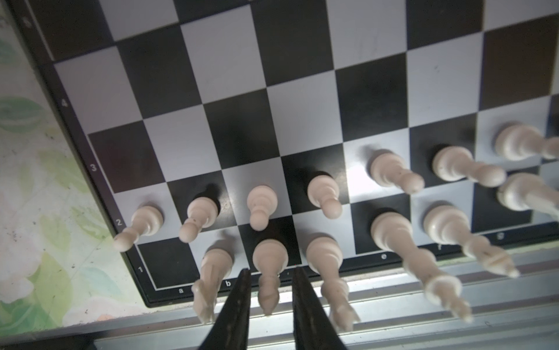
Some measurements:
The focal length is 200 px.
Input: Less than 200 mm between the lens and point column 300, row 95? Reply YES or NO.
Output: YES.
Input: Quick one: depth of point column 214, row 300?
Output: Roughly 98 mm.
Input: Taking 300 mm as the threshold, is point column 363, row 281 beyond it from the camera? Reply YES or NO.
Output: NO.
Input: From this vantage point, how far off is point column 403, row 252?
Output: About 89 mm.
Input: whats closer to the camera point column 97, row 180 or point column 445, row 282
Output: Point column 445, row 282 is nearer the lens.
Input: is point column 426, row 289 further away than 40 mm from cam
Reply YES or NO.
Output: YES.
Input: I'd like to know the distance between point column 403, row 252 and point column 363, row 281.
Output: It's about 69 mm.
